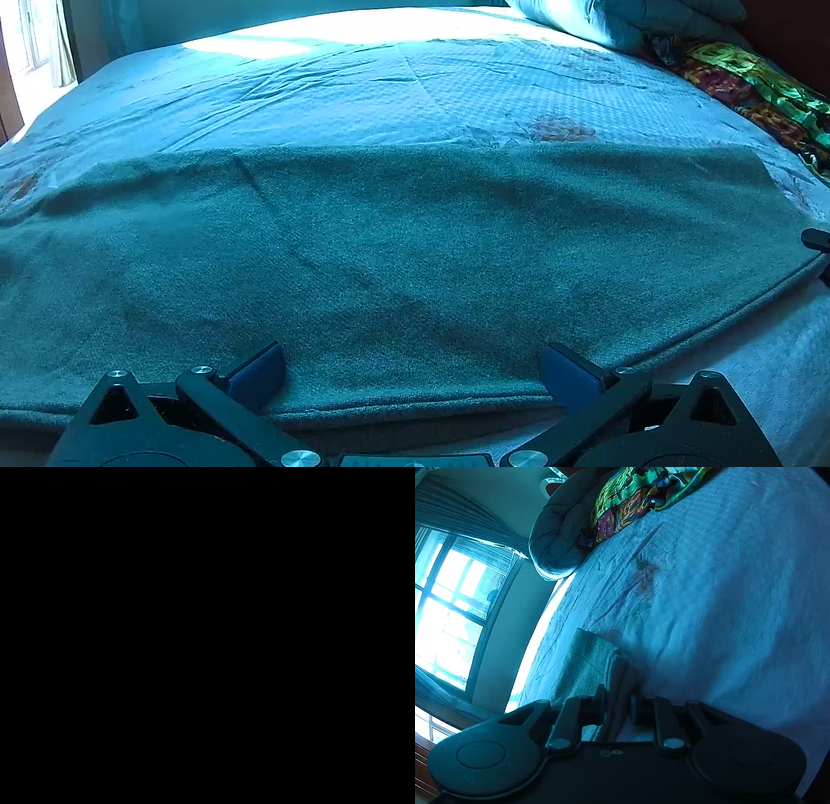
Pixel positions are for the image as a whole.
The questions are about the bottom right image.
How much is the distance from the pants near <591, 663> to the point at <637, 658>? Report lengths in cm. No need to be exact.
5 centimeters
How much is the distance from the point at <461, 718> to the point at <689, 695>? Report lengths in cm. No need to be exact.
231 centimeters
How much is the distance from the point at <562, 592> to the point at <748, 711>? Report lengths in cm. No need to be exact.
78 centimeters
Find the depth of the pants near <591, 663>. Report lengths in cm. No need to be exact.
19 centimeters
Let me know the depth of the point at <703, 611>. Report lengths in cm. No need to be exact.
12 centimeters
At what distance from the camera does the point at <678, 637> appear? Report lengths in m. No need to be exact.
0.13 meters
